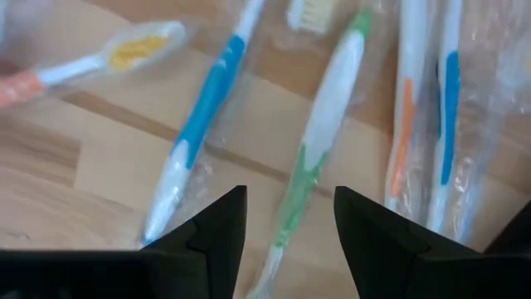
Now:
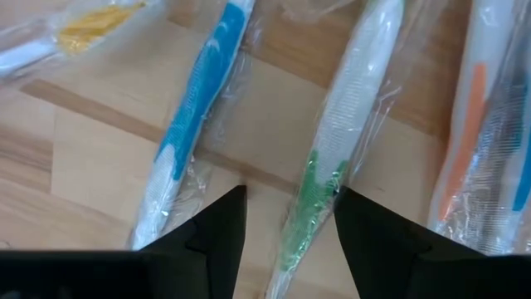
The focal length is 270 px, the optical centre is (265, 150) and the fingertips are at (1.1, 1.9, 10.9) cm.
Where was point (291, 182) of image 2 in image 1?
[281, 171]
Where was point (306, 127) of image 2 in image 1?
[292, 127]
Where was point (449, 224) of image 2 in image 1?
[399, 199]
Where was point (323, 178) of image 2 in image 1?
[307, 166]
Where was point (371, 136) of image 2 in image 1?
[341, 132]
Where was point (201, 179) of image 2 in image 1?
[207, 170]
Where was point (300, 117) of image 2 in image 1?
[287, 119]
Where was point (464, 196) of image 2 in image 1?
[407, 176]
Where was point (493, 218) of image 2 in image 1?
[428, 191]
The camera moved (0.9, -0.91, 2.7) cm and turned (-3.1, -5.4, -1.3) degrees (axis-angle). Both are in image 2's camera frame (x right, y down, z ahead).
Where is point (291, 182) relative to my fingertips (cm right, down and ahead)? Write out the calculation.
Same point in image 1: (281, 171)
Lens distortion: small
With the camera's turn undone = (281, 171) rotated by (3.1, 5.4, 1.3) degrees = (306, 157)
Shift in y = 157 - 182 = -25 px
Pixels from centre = 157 - 150 = 7 px
Depth = (focal length · move down - pixels from centre · move ahead) / shift = (270 · (-0.91) - 7 · 2.7) / (-25) = (-245.7 - 18.9) / (-25) = -264.6 / (-25) = 10.6 cm
Right of the camera = (x - centre x) · depth / focal length = (291 - 265) · 10.6 / 270 = 1.0 cm
Down from the camera = (y - centre y) · depth / focal length = (182 - 150) · 10.6 / 270 = 1.3 cm
Offset = (right, down, depth) - fingertips = (1.0, 1.3, 10.6) - (1.1, 1.9, 10.9) = (-0.1, -0.6, -0.3) cm
Would closing now pinch that exact spot? yes
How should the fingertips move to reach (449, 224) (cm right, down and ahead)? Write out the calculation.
Same point in image 1: (399, 199)
Lens distortion: small
With the camera's turn undone = (399, 199) rotated by (3.1, 5.4, 1.3) degrees = (430, 190)
Shift in y = 190 - 224 = -34 px
Pixels from centre = 190 - 150 = 40 px
Depth = (focal length · move down - pixels from centre · move ahead) / shift = (270 · (-0.91) - 40 · 2.7) / (-34) = (-245.7 - 108) / (-34) = -353.7 / (-34) = 10.4 cm
Right of the camera = (x - centre x) · depth / focal length = (449 - 265) · 10.4 / 270 = 7.1 cm
Down from the camera = (y - centre y) · depth / focal length = (224 - 150) · 10.4 / 270 = 2.9 cm
Offset = (right, down, depth) - fingertips = (7.1, 2.9, 10.4) - (1.1, 1.9, 10.9) = (6.0, 1.0, -0.5) cm
Would closing now pinch that exact spot? no
